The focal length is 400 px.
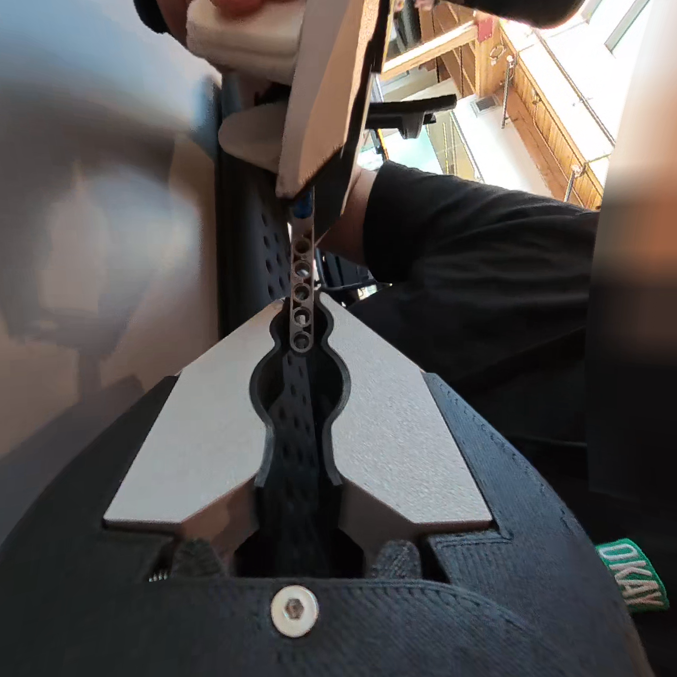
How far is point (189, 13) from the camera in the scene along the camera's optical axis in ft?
0.407

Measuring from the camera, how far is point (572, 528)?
6.7 centimetres

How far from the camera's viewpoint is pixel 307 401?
0.283 m

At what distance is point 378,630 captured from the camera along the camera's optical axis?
4.9 cm

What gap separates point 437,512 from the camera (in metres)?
0.067

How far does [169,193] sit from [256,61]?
0.121 metres

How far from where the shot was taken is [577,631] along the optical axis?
5.5 cm

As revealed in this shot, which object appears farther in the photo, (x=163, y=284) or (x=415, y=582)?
(x=163, y=284)

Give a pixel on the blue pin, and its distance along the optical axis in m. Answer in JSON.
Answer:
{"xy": [303, 208], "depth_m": 0.122}

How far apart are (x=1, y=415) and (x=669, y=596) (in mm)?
353

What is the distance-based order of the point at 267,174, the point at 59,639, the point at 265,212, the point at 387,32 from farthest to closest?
the point at 267,174 > the point at 265,212 > the point at 387,32 > the point at 59,639

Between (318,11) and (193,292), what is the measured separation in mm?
144

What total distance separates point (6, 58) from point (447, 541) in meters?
0.202

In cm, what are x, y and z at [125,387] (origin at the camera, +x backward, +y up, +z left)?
(-14.7, -1.9, 8.4)

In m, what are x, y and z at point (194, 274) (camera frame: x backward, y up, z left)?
(-0.219, 0.036, 0.083)

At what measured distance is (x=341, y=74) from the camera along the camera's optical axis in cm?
11.2

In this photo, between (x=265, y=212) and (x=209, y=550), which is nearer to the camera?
(x=209, y=550)

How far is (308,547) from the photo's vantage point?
0.220m
